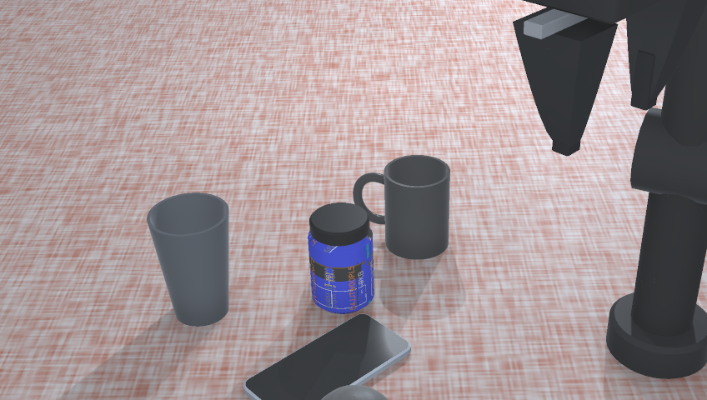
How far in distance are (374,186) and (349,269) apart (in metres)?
0.251

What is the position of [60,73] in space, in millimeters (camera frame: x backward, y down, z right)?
(-1429, -190, -440)

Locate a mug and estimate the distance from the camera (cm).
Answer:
(412, 206), 95.1 cm

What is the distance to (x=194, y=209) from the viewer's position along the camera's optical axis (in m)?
0.904

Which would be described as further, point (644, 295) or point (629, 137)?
point (629, 137)

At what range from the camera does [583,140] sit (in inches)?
46.99

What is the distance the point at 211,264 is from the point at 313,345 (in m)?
0.118

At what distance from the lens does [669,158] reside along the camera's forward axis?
0.727m

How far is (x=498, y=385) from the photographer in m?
0.821

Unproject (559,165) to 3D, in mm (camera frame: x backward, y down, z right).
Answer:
(-1142, -41, 248)

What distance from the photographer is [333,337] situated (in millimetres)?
869

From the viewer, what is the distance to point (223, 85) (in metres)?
1.373

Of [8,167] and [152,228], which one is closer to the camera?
[152,228]

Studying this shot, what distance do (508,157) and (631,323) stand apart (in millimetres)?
372

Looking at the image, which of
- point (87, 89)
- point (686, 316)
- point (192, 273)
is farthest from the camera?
point (87, 89)

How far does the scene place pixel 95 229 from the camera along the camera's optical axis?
105.5 cm

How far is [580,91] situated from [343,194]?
2.322ft

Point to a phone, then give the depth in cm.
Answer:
(331, 362), 84.1 cm

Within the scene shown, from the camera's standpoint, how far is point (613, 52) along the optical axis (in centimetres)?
142.5
